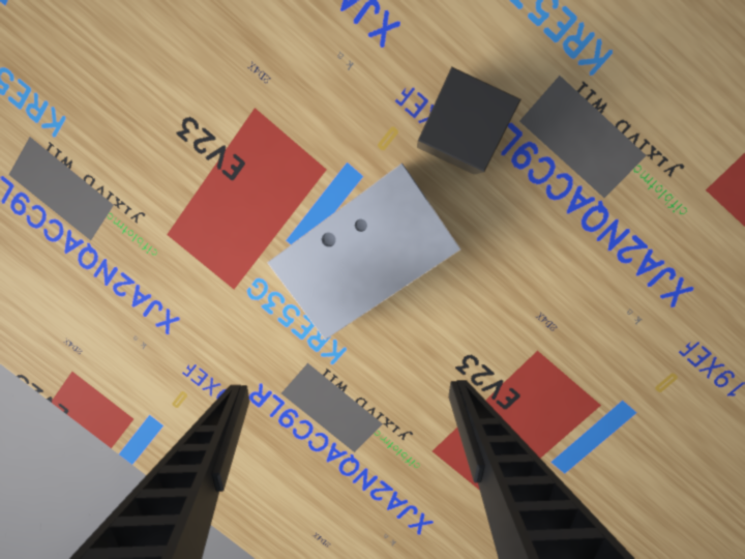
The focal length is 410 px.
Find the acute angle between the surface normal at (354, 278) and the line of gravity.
Roughly 0°

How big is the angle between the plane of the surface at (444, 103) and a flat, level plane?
Roughly 0°

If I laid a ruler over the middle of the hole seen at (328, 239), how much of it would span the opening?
Roughly 7 millimeters

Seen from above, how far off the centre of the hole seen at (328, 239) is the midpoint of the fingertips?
Roughly 44 millimeters

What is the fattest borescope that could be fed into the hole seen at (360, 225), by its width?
Roughly 6 millimeters

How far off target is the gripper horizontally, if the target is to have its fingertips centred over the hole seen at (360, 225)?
Roughly 46 millimeters

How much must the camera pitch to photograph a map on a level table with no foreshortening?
Roughly 13°

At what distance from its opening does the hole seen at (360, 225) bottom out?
Roughly 7 millimeters

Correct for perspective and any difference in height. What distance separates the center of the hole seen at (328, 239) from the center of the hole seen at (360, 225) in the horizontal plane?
Roughly 17 millimeters

